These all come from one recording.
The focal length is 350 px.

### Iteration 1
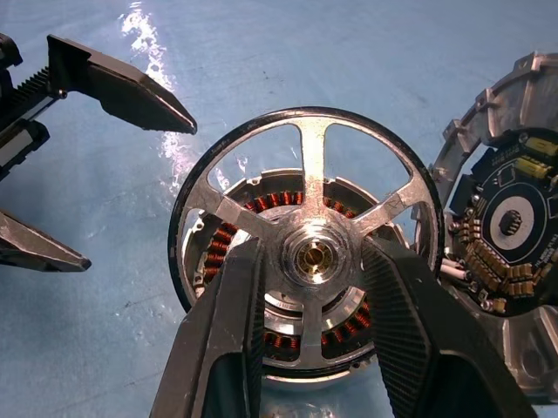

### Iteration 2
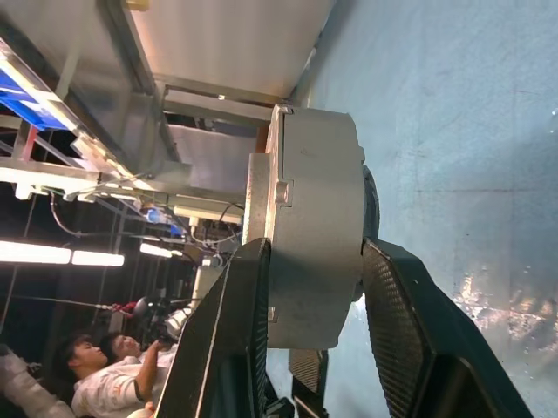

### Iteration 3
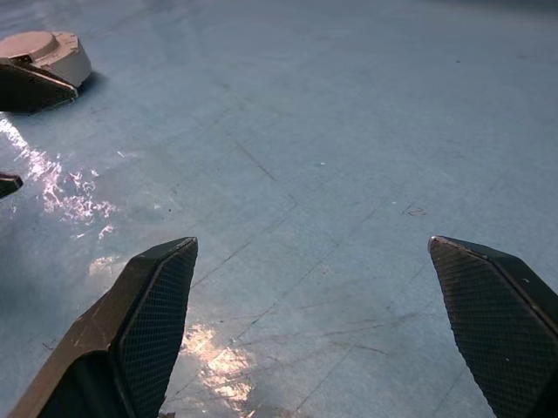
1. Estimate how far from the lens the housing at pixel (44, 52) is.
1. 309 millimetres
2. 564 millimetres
1. 309 millimetres
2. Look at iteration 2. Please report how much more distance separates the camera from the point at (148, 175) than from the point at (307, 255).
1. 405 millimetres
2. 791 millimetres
2. 791 millimetres
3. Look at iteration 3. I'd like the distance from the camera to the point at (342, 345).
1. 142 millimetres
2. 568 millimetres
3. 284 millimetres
1. 142 millimetres
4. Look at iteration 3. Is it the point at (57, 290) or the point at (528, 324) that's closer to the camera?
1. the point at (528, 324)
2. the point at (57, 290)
1. the point at (528, 324)
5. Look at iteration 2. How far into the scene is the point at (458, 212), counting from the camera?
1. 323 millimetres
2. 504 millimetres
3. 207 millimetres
3. 207 millimetres
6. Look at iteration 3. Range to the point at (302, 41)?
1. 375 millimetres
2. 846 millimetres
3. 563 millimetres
1. 375 millimetres
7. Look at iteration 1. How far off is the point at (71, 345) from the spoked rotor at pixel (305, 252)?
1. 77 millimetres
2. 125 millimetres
2. 125 millimetres
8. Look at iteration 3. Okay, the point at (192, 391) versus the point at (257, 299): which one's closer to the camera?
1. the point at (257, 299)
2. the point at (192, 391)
2. the point at (192, 391)
